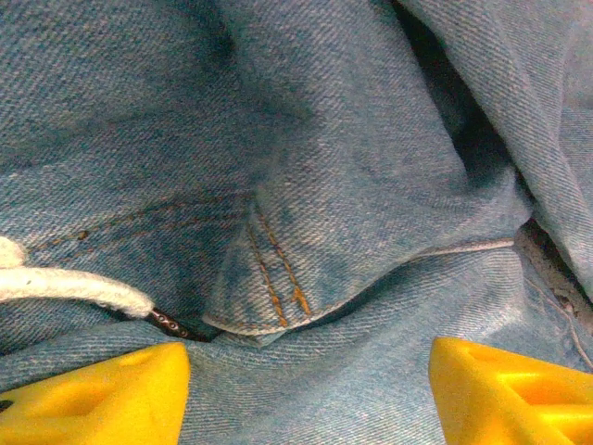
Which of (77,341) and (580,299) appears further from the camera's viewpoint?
(580,299)

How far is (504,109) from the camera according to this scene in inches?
4.23

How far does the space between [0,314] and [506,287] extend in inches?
5.91

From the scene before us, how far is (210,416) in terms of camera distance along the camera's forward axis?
0.332ft

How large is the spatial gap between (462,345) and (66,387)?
83mm

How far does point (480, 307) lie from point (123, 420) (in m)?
0.12

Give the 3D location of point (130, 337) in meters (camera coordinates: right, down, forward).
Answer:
(-0.041, 0.027, 0.086)

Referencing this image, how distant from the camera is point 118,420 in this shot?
6.1cm

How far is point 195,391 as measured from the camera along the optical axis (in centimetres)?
9.7

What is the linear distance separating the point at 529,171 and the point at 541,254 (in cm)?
13.2

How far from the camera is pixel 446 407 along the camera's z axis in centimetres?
8.4

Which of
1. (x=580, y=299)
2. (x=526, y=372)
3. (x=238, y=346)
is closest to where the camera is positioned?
(x=526, y=372)

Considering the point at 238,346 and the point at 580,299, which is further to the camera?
the point at 580,299

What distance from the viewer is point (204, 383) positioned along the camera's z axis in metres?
0.10

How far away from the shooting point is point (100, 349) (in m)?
0.08

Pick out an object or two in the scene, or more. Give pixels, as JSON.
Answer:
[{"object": "denim", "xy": [352, 185]}, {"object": "white drawstring", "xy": [75, 286]}]

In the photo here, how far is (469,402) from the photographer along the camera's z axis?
0.07m

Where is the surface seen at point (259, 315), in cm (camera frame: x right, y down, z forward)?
(-1.0, 2.2, 8.8)
